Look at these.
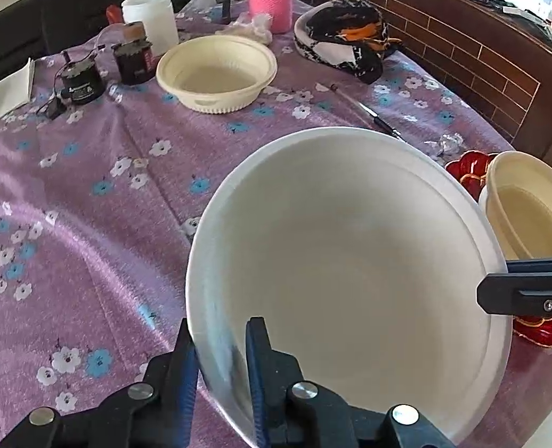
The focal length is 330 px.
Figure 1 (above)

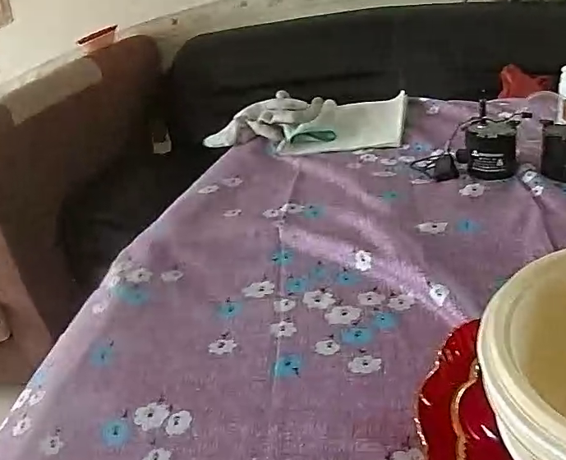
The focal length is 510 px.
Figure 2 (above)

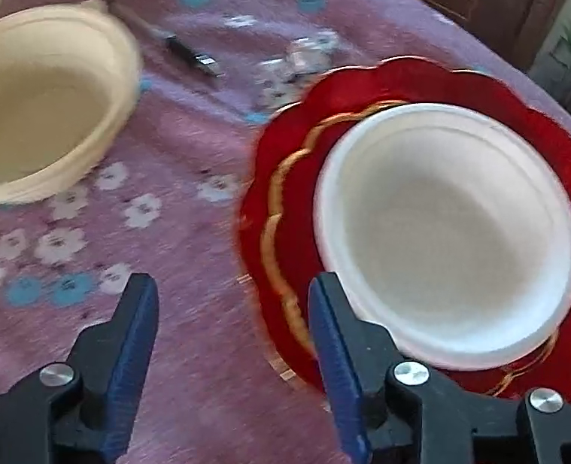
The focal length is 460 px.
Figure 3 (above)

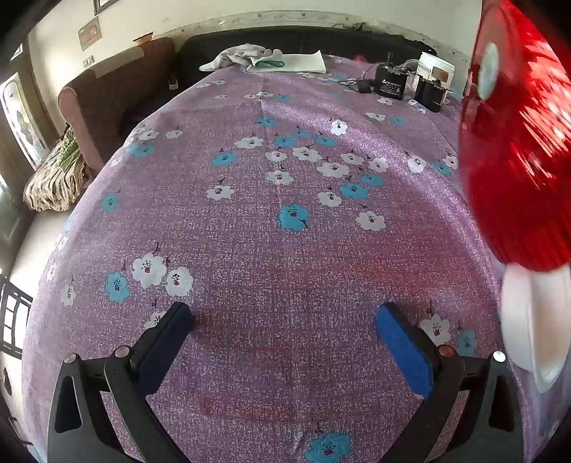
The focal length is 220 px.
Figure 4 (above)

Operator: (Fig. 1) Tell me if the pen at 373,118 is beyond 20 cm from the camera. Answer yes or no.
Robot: Yes.
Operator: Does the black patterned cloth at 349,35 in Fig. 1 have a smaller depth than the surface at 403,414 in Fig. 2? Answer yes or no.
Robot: No.
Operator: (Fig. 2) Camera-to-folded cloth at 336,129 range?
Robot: 74.9 cm.
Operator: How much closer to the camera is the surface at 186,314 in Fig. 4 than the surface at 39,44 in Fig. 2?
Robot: 199.0 cm.
